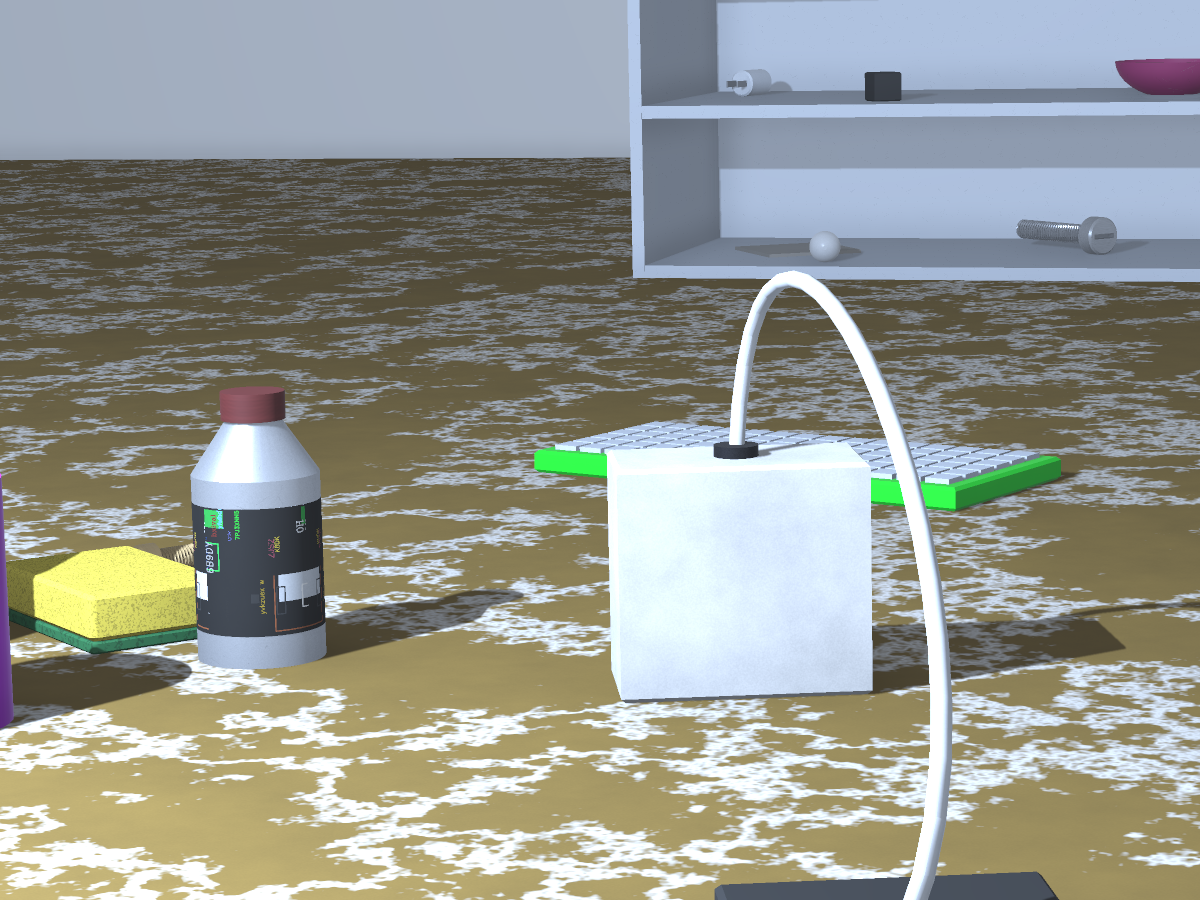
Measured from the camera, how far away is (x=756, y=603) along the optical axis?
4.444ft

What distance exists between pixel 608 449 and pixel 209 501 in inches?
21.64

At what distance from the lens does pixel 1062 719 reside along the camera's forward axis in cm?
131.4

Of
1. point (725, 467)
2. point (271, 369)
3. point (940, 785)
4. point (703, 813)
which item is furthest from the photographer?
point (271, 369)

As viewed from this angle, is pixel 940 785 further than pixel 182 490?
No

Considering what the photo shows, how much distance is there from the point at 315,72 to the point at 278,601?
151.19 inches

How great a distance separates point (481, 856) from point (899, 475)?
8.18 inches

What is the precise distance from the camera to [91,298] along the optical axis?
3082mm

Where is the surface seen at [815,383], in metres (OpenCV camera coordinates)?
(0.161, -0.050, 2.357)

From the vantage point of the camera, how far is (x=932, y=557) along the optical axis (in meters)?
1.028

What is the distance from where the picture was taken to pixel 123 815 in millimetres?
1197

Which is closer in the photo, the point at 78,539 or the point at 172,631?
the point at 172,631

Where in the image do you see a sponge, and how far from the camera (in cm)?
(104, 599), 147.7 cm

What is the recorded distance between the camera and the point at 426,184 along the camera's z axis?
456.2 centimetres

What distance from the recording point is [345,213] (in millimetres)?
4064

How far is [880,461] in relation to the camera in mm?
1884

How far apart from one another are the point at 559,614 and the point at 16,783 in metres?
0.370

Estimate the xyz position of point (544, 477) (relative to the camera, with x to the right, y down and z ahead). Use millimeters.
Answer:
(-35, 17, 1957)
